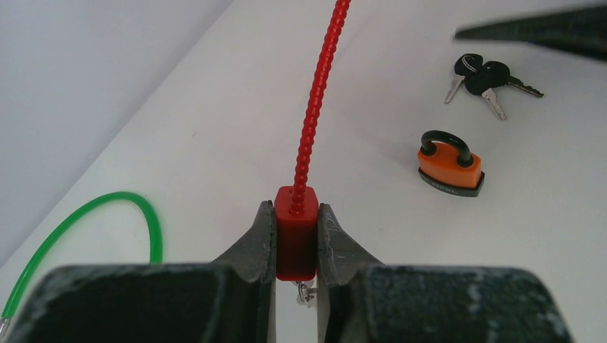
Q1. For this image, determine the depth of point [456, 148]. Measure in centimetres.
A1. 19.6 cm

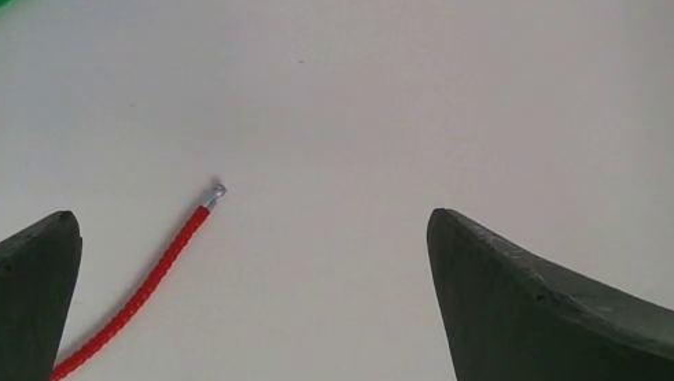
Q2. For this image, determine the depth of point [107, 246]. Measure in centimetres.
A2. 22.6 cm

